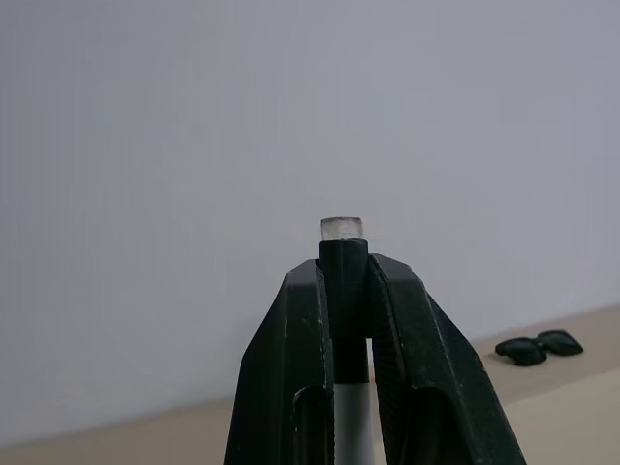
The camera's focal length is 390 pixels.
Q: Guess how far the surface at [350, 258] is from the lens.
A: Approximately 93 millimetres.
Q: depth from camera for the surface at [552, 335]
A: Approximately 613 millimetres.
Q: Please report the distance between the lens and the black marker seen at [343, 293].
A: Approximately 92 millimetres.
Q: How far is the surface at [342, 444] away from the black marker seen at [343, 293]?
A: Approximately 37 millimetres.
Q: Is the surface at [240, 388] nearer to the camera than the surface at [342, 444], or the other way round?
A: The surface at [240, 388].
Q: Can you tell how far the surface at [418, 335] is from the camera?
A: Approximately 66 millimetres.
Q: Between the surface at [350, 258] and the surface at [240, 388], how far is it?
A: Approximately 42 millimetres.
